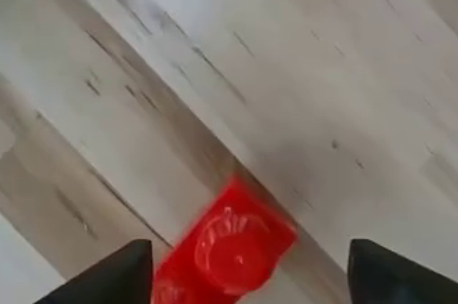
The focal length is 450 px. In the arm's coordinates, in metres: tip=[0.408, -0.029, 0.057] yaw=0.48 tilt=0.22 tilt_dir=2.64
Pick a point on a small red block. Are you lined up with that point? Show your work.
Small red block: at (215, 267)
Spot straight below the gripper: (260, 226)
Gap right in the picture ~ -0.013 m
Gap up in the picture ~ -0.012 m
Picture right, in the arm's axes = (cos(yaw), sin(yaw)) = (cos(0.48), sin(0.48)) = (0.887, 0.462)
Picture up, in the arm's axes = (-sin(yaw), cos(yaw)) = (-0.462, 0.887)
Move = gap right * picture right + gap up * picture up = -0.013 * (0.887, 0.462) + (-0.012) * (-0.462, 0.887) = (-0.006, -0.017) m
Goal = tip + move = (0.408, -0.029) + (-0.006, -0.017) = (0.402, -0.046) m
Length of the move = sqrt((-0.006)**2 + (-0.017)**2) = 0.018 m
Lined up (within 0.02 m)? 0.018 < 0.02, so yes
